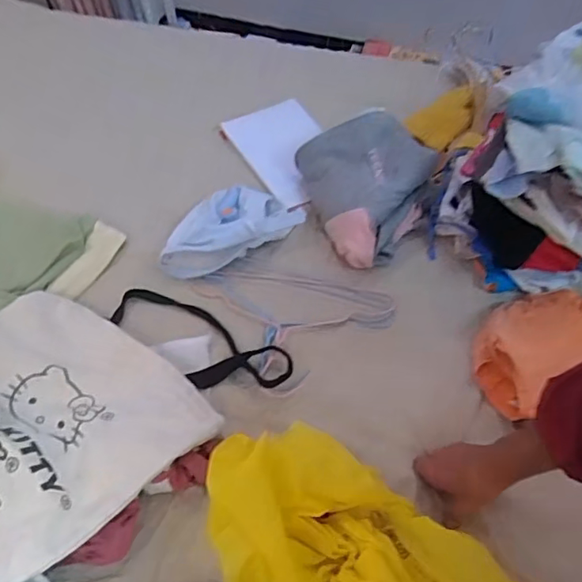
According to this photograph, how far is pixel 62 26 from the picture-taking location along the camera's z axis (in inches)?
48.20

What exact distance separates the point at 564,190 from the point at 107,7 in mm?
1779

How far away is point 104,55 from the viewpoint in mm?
1262

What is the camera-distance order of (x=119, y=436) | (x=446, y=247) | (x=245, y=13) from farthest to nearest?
(x=245, y=13) → (x=446, y=247) → (x=119, y=436)

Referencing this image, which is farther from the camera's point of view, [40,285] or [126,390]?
[40,285]

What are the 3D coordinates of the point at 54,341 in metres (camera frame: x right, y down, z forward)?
(-0.290, 0.062, 0.657)

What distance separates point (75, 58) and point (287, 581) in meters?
1.253

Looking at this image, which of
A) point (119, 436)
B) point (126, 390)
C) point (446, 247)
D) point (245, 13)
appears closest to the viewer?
point (119, 436)

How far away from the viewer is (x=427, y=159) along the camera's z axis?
76.2 cm

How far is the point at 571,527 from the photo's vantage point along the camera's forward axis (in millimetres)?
581

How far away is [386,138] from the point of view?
78.8cm

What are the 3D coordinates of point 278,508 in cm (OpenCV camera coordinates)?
(-1.1, 19.8, 48.2)

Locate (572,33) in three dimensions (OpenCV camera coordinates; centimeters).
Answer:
(33.7, -30.8, 66.1)

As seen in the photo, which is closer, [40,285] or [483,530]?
[483,530]

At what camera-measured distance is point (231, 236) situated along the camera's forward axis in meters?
0.726

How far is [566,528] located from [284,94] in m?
1.109

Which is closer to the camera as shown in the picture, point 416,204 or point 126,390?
point 126,390

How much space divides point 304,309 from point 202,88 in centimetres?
80.8

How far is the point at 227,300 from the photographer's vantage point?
29.18 inches

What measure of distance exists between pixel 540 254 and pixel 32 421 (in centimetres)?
62.5

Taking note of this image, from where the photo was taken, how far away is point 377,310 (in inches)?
28.55

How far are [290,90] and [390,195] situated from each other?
0.714 meters

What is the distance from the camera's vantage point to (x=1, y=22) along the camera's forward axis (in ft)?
3.996
